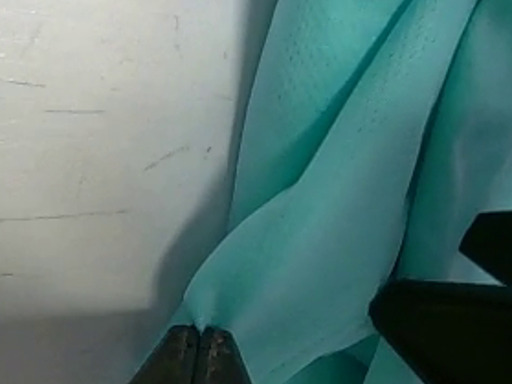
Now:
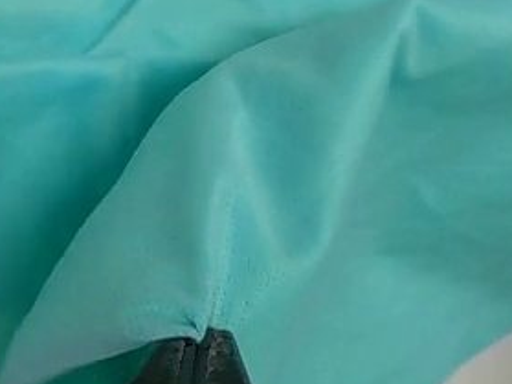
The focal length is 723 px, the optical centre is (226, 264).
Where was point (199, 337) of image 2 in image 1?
on the gripper
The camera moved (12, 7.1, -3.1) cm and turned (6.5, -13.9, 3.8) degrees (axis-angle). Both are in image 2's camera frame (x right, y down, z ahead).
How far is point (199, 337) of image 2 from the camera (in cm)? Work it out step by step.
Match in image 1: it moves with the camera, so can't triangulate
Depth by eye ≈ 13.5 cm
